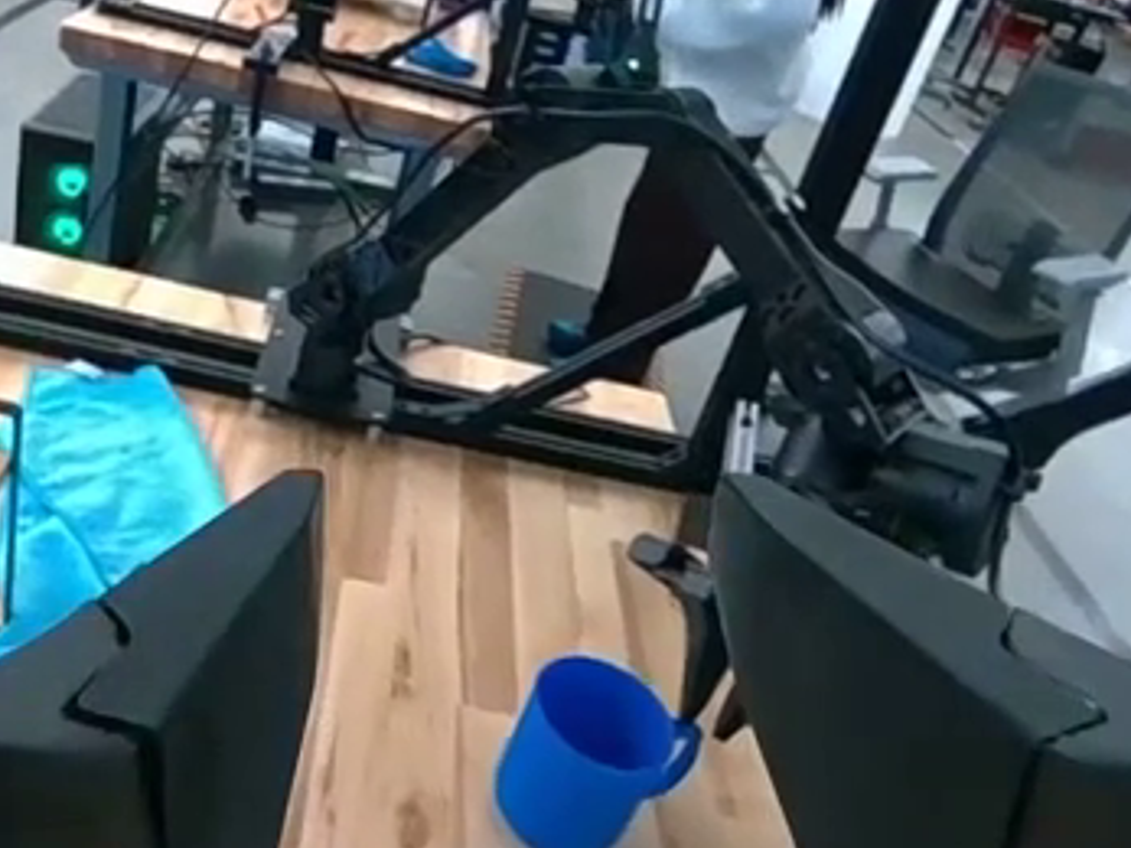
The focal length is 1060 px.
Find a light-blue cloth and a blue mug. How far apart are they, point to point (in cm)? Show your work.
Light-blue cloth: at (118, 481), depth ≈ 81.5 cm
Blue mug: at (558, 771), depth ≈ 60.0 cm
Gap in the image plane ≈ 34.4 cm
Depth gap = 81.5 - 60.0 = 21.5 cm
Total distance = √(gap in the image plane² + depth gap²) = √(34.4² + 21.5²) = 40.6 cm
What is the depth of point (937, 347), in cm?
253.7
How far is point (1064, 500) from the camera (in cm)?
296.1
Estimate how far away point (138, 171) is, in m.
2.42
